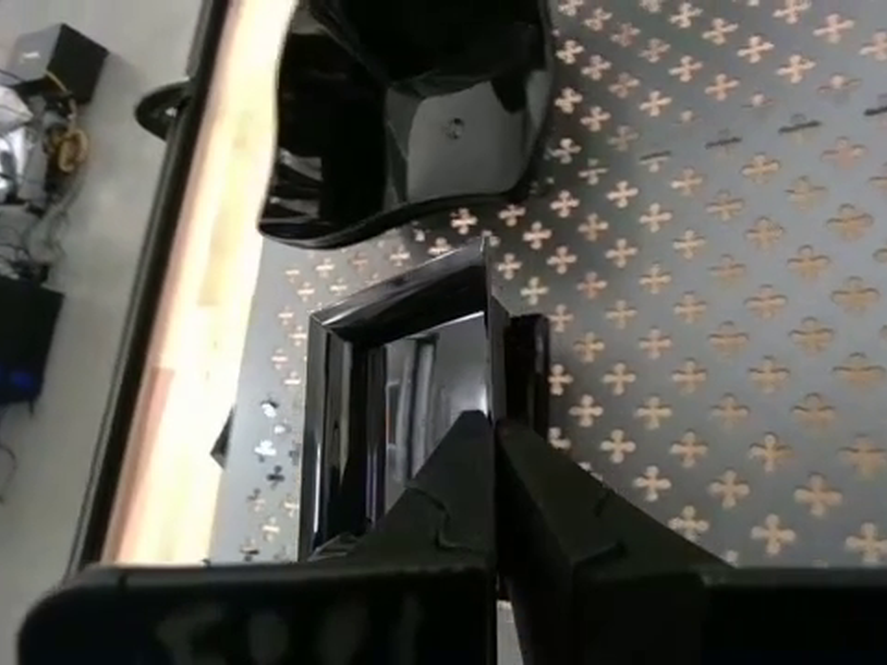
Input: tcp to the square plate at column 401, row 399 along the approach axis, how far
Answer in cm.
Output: About 4.3 cm
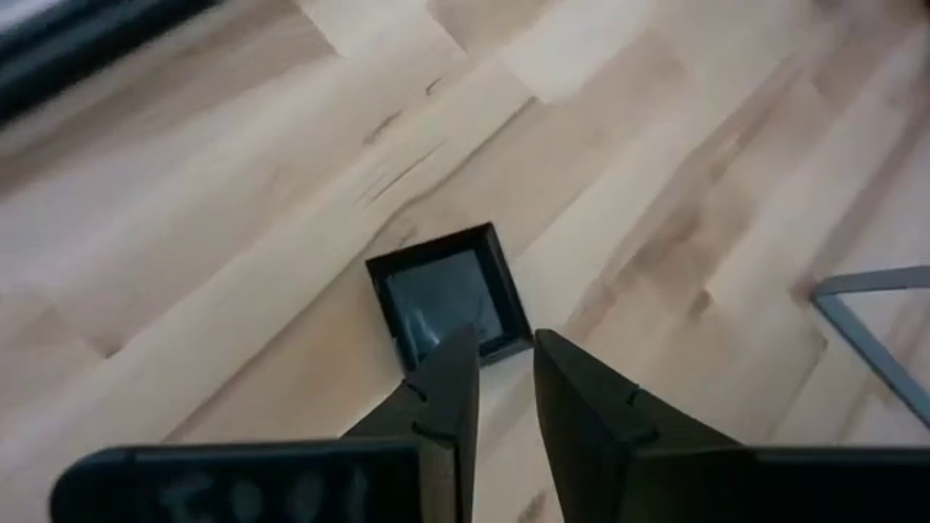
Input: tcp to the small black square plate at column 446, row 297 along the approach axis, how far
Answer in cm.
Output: About 10.9 cm
